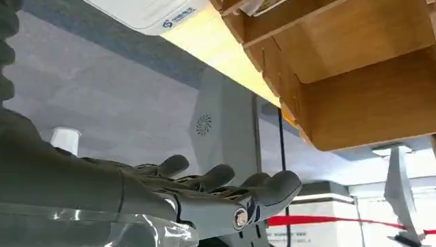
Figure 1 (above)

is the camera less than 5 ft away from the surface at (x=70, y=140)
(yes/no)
no

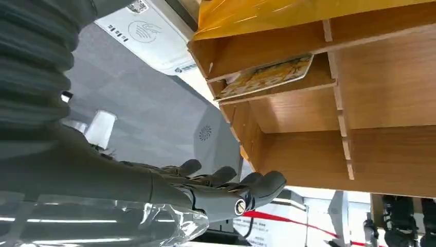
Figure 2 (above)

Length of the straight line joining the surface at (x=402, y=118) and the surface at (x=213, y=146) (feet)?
3.2

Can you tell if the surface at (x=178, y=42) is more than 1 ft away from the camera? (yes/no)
no

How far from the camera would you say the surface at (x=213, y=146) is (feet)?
3.7

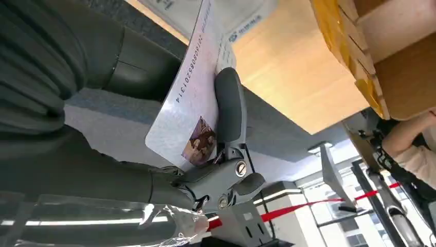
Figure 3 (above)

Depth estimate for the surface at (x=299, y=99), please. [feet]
1.3

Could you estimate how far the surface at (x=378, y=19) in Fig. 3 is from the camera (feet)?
0.6

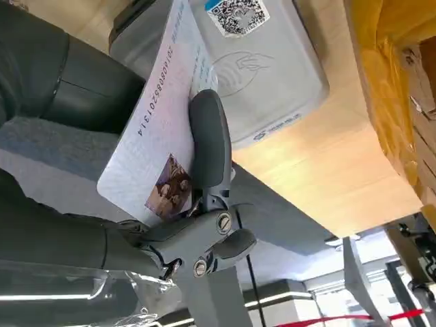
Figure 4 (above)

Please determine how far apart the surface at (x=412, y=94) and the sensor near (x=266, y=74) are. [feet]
0.2

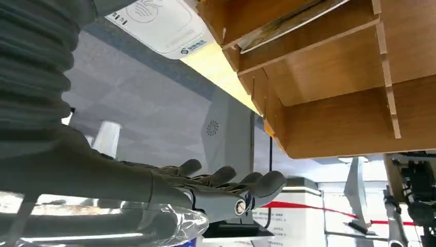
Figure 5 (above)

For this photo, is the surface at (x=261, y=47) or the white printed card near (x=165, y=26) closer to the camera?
surface at (x=261, y=47)

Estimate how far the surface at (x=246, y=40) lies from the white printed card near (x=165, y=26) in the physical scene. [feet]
0.3

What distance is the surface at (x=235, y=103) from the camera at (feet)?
4.1

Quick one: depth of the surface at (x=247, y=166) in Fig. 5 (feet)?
4.0

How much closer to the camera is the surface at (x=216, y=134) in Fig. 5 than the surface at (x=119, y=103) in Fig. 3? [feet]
0.6

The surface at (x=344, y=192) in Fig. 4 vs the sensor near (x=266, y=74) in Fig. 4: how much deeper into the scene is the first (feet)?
0.8

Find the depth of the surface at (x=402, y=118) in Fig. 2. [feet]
0.7

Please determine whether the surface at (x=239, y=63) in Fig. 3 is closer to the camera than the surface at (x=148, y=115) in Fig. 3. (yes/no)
yes

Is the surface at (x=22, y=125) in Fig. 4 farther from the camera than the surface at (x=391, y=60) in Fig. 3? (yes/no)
yes

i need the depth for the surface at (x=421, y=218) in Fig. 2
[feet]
5.0

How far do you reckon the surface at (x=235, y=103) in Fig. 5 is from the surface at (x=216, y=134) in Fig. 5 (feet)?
0.7

